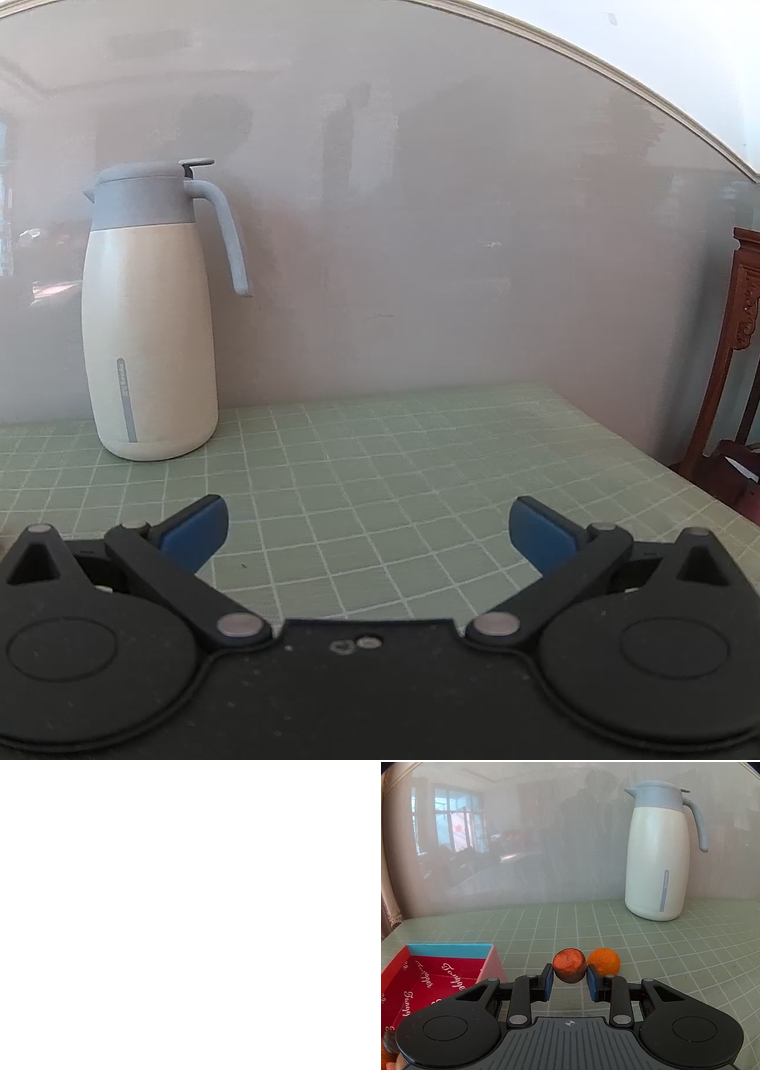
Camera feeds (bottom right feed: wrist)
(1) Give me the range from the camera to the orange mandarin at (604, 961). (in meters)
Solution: 0.192 meters
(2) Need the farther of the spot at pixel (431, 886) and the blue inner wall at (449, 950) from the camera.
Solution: the spot at pixel (431, 886)
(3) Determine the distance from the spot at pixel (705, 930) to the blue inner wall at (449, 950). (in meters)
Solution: 0.425 meters
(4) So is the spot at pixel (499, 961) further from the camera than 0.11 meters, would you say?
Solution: yep
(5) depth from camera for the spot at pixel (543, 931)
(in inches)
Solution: 12.1 inches
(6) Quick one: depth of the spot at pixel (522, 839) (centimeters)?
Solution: 35.7 centimeters
